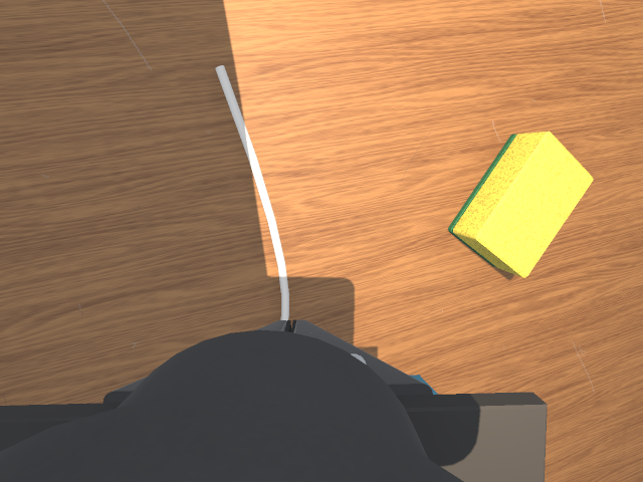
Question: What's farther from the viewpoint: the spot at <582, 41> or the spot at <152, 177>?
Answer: The spot at <582, 41>

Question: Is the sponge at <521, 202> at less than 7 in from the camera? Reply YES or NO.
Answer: NO

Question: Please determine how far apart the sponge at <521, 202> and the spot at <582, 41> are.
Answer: 6.3 in

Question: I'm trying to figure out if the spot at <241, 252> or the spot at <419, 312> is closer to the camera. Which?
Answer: The spot at <241, 252>

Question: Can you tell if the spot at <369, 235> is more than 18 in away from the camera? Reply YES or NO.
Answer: NO

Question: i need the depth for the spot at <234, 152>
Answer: 10.6 in

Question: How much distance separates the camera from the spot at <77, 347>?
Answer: 10.5 in

